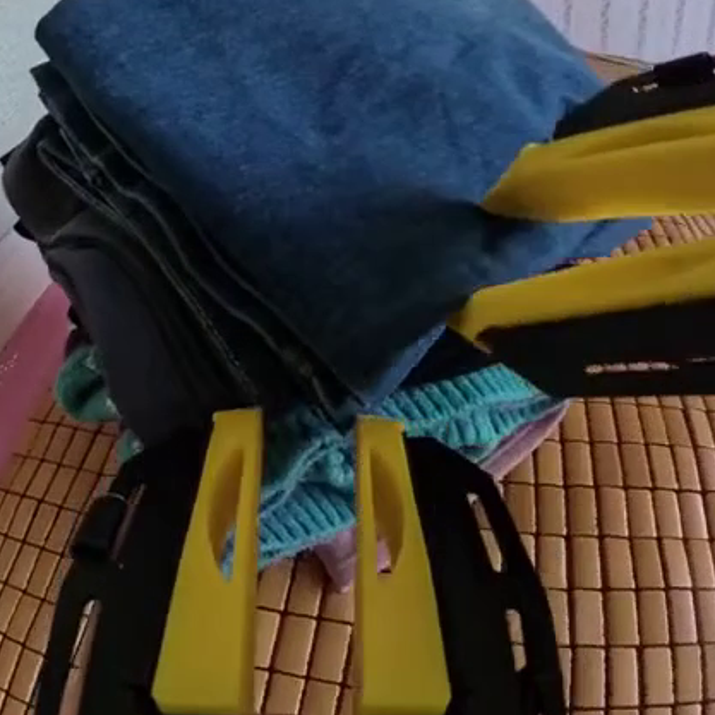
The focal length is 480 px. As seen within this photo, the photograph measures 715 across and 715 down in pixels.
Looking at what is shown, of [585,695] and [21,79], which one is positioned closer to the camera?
[585,695]

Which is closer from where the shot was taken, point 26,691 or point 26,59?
point 26,691

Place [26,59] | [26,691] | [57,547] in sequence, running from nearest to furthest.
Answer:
[26,691] → [57,547] → [26,59]

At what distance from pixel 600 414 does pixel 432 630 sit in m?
0.424

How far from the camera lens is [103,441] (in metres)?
0.411

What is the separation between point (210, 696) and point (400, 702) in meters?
0.027

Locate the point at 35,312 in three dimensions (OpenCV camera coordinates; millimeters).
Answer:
(-414, -67, 539)

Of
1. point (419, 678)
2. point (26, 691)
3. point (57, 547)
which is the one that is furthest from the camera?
point (57, 547)

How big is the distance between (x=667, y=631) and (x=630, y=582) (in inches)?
1.99

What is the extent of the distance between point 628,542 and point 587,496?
52mm

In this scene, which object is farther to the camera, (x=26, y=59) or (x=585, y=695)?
(x=26, y=59)

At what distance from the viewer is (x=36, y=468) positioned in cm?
39.1

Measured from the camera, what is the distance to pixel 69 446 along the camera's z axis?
1.340 feet

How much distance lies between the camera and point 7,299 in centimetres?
51.0

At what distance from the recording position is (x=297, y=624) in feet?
1.009

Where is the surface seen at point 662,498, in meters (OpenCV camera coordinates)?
(0.271, 0.115, 0.368)

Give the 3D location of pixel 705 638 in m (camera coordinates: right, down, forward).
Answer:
(0.277, 0.206, 0.278)

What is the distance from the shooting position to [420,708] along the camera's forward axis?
0.186 feet

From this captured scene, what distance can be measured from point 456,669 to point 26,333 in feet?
2.057

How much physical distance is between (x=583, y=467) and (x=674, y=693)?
0.202 meters

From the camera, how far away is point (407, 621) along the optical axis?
0.228 feet

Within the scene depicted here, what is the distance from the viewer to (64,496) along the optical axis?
1.222 feet

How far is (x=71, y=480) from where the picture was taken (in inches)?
15.08
